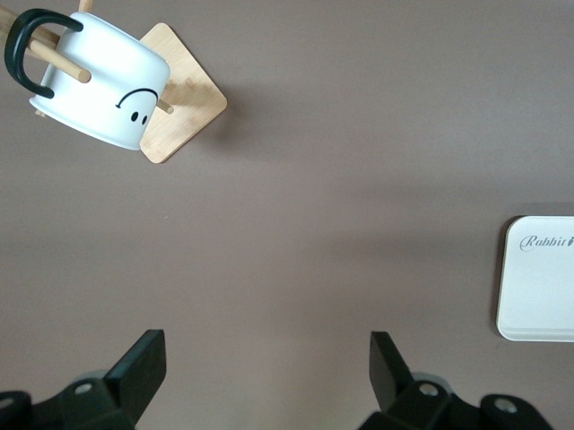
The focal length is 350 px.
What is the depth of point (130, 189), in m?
0.587
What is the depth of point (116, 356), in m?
0.640
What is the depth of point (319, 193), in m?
0.577
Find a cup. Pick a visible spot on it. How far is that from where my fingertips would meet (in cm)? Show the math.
Where the fingertips would meet: at (268, 349), depth ≈ 16.4 cm
Cup: at (110, 107), depth ≈ 28.8 cm
Ahead = object depth − fingertip depth = 28.8 − 16.4 = 12.4 cm
Right of the fingertips ≈ -13.9 cm
Down from the fingertips ≈ -15.5 cm
Straight-line distance = √(ahead² + right² + down²) = √(12.4² + (-13.9)² + (-15.5)²) = 24.2 cm
